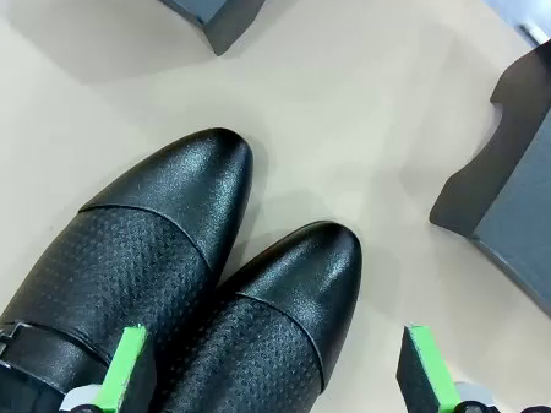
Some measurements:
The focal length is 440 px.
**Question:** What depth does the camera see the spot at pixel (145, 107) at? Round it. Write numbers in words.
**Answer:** twenty-six centimetres

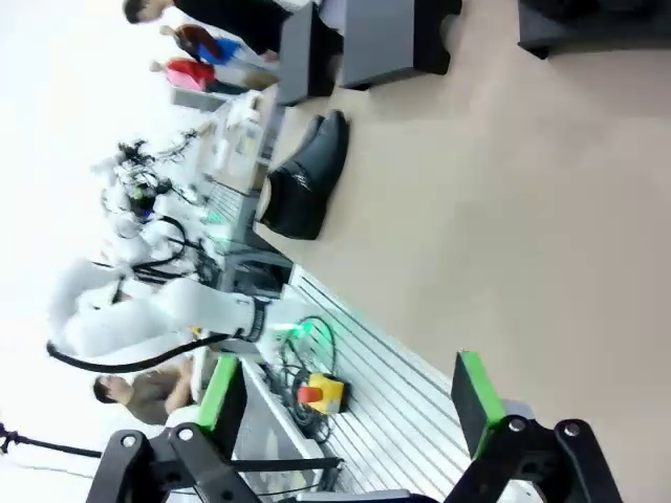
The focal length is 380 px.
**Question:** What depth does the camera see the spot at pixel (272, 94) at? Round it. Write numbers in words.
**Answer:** one hundred eighty-five centimetres

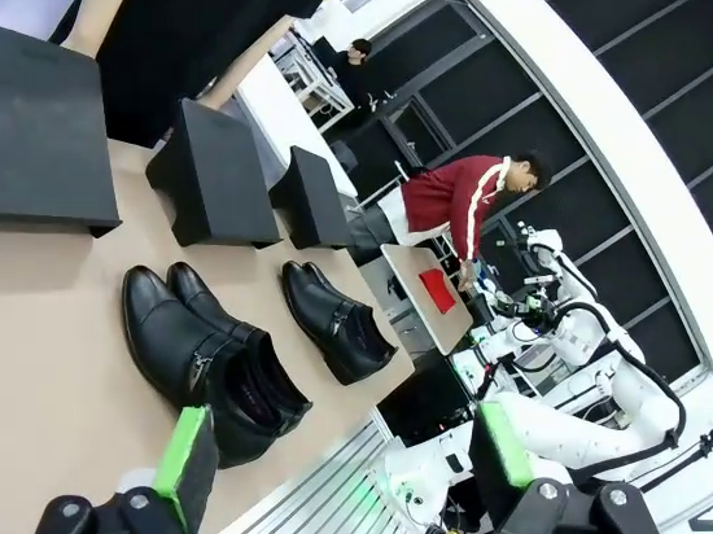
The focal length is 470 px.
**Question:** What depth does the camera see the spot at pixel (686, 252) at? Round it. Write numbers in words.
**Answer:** three hundred sixty-seven centimetres

